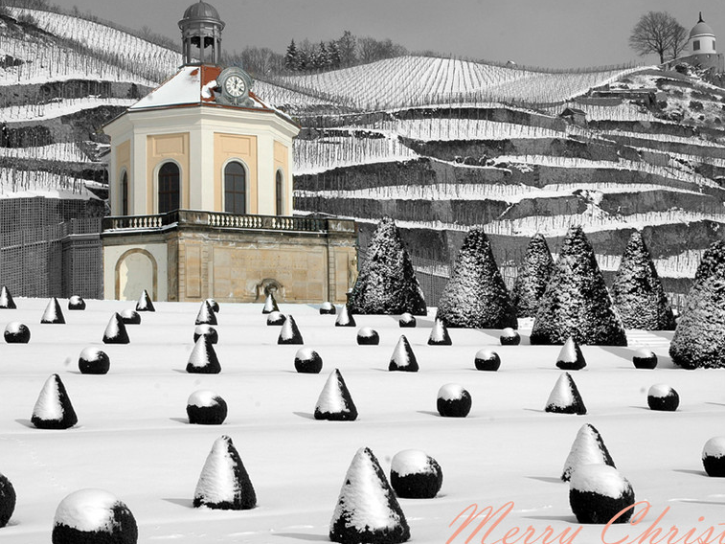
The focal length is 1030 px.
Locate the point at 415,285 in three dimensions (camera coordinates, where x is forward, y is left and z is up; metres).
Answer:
(27.06, -1.38, -0.36)

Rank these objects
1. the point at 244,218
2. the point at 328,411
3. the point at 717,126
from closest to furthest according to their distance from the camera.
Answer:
the point at 328,411 → the point at 244,218 → the point at 717,126

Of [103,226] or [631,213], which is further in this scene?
[631,213]

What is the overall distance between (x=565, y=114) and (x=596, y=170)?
1188 cm

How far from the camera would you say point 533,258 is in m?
27.6

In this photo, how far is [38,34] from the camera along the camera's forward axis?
7312 centimetres

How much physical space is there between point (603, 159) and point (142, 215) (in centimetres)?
3729

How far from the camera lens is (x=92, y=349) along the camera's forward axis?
15.8 meters

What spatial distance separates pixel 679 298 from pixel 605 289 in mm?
31840

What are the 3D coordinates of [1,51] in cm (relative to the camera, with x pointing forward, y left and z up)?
(6705, 2339, 1430)

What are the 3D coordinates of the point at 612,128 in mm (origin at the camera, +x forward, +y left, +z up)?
(74376, -18073, 10352)

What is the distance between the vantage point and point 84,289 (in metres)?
40.9

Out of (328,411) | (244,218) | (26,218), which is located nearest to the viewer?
(328,411)

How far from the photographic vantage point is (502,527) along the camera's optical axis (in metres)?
7.29

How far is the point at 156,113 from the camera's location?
40767 millimetres

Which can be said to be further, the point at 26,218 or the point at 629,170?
the point at 629,170

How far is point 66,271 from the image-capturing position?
41.8m

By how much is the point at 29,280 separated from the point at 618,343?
91.7 feet

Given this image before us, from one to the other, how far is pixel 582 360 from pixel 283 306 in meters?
13.9

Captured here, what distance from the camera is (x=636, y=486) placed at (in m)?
9.46

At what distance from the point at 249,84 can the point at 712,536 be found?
36947mm

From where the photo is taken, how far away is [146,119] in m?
41.1

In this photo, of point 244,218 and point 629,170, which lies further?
point 629,170
